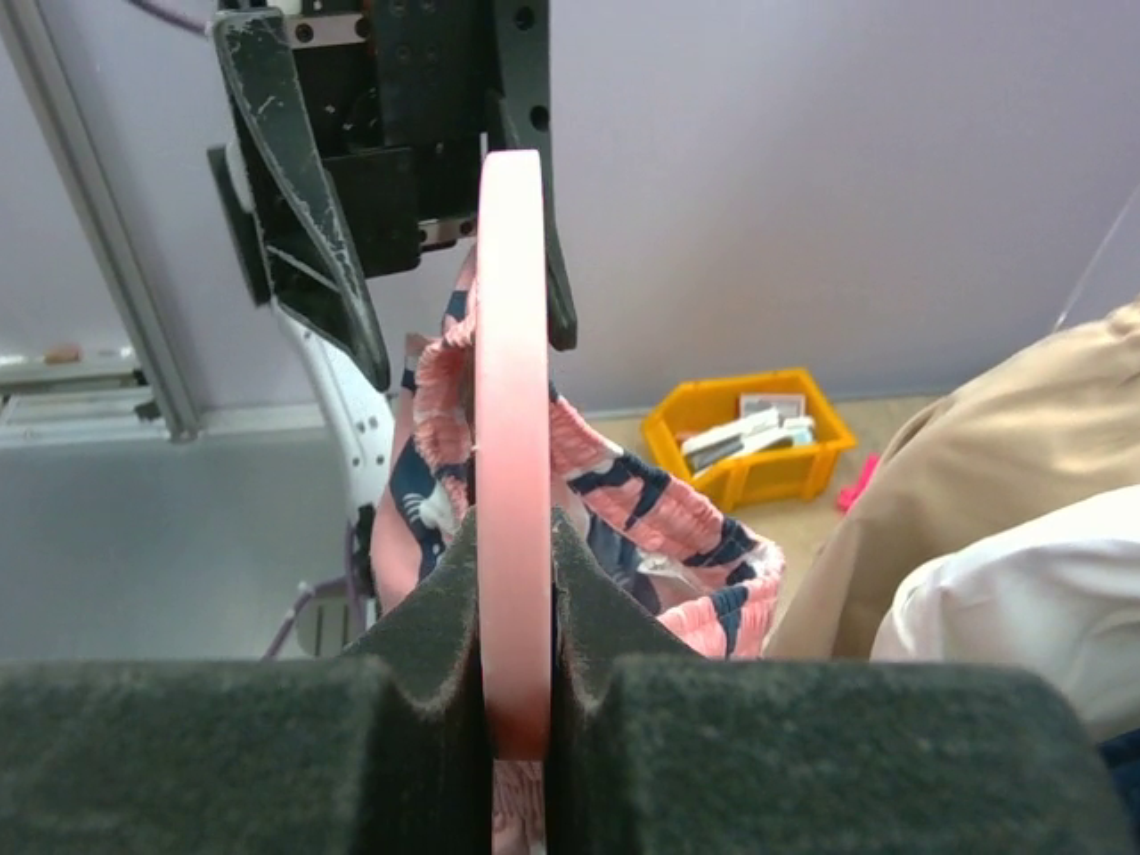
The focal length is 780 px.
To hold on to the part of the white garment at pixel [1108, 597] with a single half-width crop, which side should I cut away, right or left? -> Left.
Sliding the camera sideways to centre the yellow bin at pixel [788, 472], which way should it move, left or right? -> Right.
